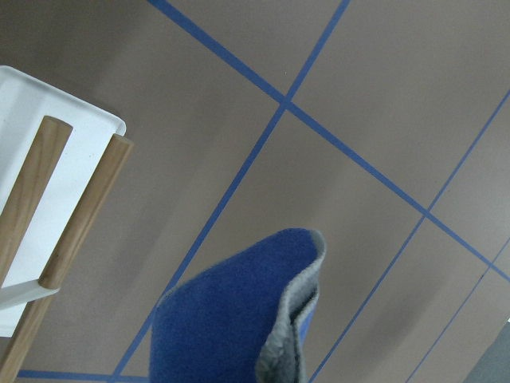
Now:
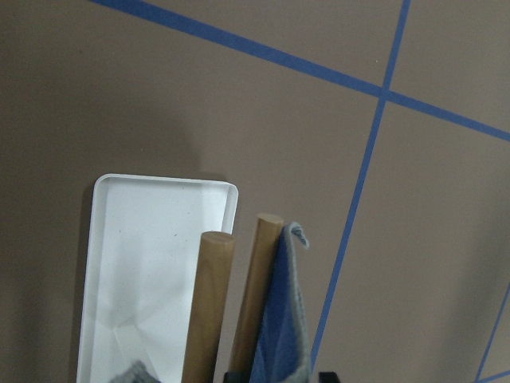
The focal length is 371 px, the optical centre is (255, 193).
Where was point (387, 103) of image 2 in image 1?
[286, 111]
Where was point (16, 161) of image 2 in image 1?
out of view
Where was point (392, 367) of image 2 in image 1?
hidden
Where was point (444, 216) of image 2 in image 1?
[312, 229]
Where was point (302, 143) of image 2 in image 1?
[199, 113]
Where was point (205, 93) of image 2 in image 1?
[122, 34]
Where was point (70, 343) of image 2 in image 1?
out of view
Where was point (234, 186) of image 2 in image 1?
[124, 123]
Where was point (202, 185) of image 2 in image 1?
[94, 111]
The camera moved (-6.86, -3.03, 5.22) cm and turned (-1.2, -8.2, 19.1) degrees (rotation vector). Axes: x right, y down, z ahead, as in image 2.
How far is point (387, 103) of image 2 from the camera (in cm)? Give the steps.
In image 1: (286, 111)
Lens distortion: small
Without the rotation = (286, 111) rotated by (1.2, 8.2, -19.1) degrees = (309, 87)
Disparity in x = 309 - 387 = -78 px
Pixels from centre = 309 - 255 = 54 px
Depth = (focal length * move right - pixels from centre * move ahead) / disparity = (371 * (-6.86) - 54 * 5.22) / (-78) = (-2545.06 - 281.88) / (-78) = -2826.94 / (-78) = 36.2 cm
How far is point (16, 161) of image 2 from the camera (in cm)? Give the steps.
In image 1: out of view, so can't triangulate
Depth by eye: about 22.4 cm
